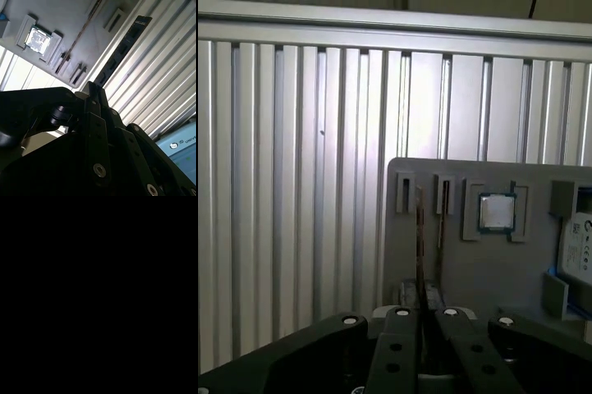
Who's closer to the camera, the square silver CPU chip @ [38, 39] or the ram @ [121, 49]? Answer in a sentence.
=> The ram is closest.
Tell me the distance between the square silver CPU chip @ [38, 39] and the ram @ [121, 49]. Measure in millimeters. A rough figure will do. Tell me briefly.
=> Somewhere around 172 millimetres.
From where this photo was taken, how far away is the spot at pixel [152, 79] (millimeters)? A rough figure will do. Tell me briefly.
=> About 323 millimetres from the camera.
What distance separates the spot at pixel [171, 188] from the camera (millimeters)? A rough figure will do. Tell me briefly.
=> Roughly 79 millimetres from the viewpoint.
